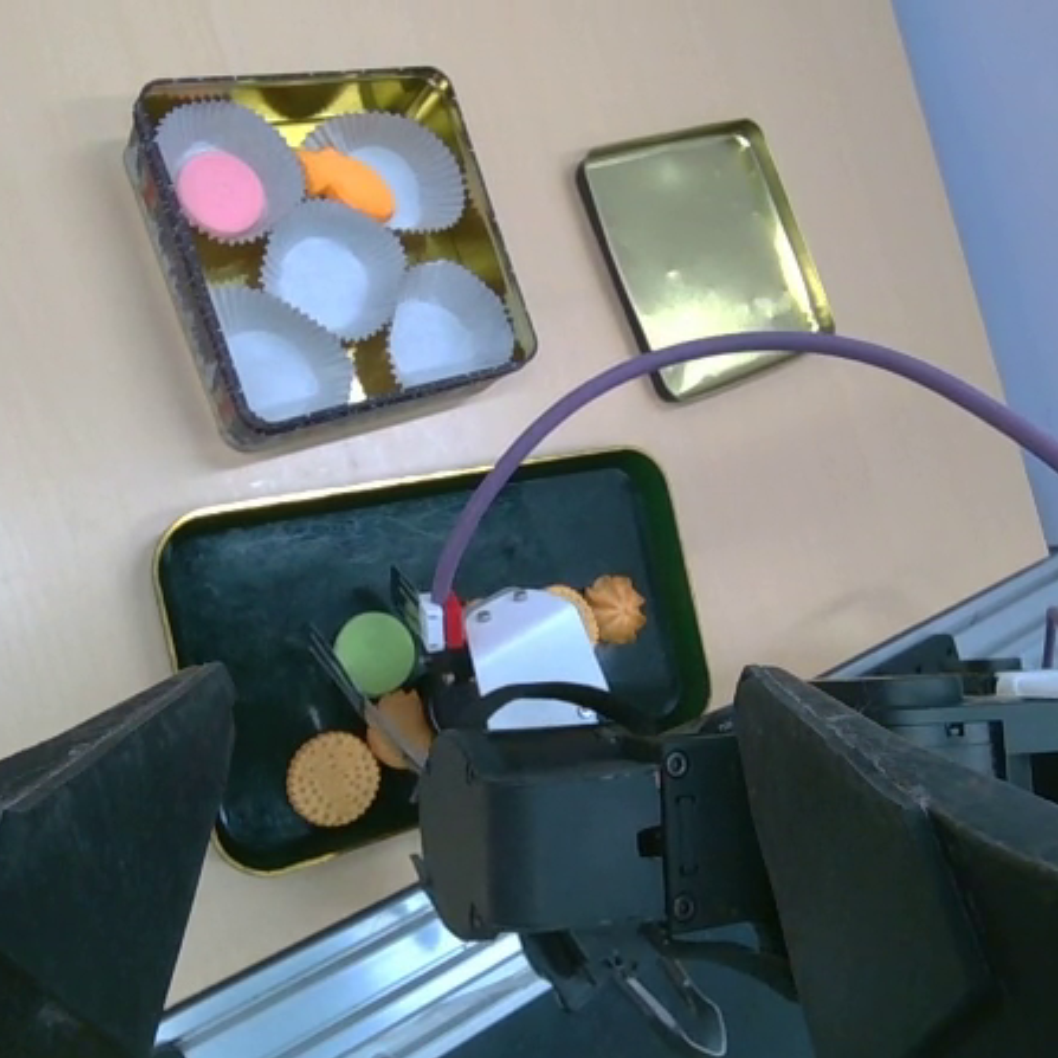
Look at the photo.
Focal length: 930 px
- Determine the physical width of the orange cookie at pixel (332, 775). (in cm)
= 4.7
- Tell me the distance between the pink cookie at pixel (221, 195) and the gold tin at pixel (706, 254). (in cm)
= 33.6
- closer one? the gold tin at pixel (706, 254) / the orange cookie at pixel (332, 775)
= orange cookie
